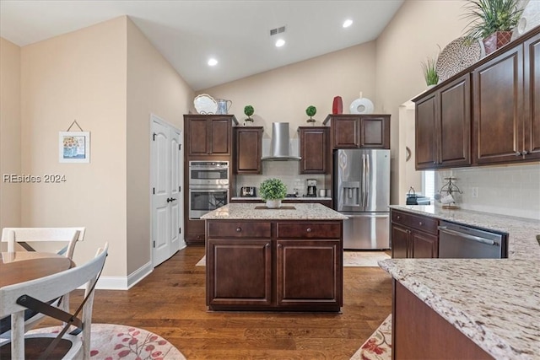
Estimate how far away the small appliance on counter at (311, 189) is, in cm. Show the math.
Edges: (312, 178), (312, 197)
Physical span ≈ 38.0 cm
Span in pixels = 197 − 178 = 19 px
Focal length ≈ 260 px
Distance from the camera = focal length × physical span / span in pixels = 260 × 38.0 / 19 = 520.0 cm
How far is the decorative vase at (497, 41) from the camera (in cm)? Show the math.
Edges: (484, 48), (512, 32)
Physical span ≈ 26.8 cm
Span in pixels = √((512 − 484)² + (48 − 32)²) = 32 px
Distance from the camera = focal length × physical span / span in pixels = 260 × 26.8 / 32 = 217.8 cm
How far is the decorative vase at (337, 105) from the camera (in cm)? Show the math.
Edges: (337, 95), (337, 114)
Physical span ≈ 35.7 cm
Span in pixels = 114 − 95 = 19 px
Distance from the camera = focal length × physical span / span in pixels = 260 × 35.7 / 19 = 488.5 cm
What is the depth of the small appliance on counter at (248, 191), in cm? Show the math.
Edges: (240, 191), (256, 191)
Physical span ≈ 33.1 cm
Span in pixels = 256 − 240 = 16 px
Distance from the camera = focal length × physical span / span in pixels = 260 × 33.1 / 16 = 537.9 cm
